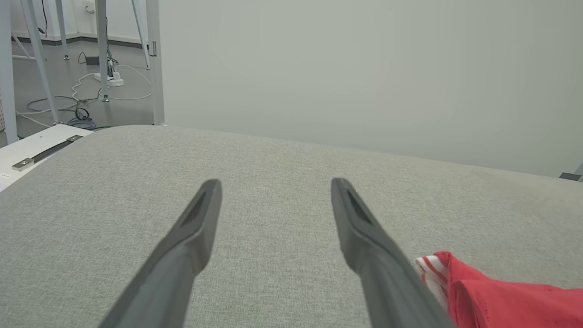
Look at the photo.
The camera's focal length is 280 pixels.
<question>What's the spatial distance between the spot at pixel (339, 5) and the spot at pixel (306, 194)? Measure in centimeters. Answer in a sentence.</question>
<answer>The distance separating the spot at pixel (339, 5) and the spot at pixel (306, 194) is roughly 46.9 cm.</answer>
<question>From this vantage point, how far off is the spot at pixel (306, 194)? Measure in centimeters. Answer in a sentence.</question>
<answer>The spot at pixel (306, 194) lies at roughly 35.3 cm from the camera.</answer>
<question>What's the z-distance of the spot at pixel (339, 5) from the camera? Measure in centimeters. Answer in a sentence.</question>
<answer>The distance between the lens and the spot at pixel (339, 5) is 61.4 cm.</answer>
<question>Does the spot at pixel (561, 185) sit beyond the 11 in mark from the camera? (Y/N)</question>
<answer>Y</answer>
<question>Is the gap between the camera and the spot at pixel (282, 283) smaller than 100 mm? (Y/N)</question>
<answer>N</answer>
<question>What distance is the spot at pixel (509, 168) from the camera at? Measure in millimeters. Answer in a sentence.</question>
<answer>From the lens, the spot at pixel (509, 168) is about 817 mm away.</answer>
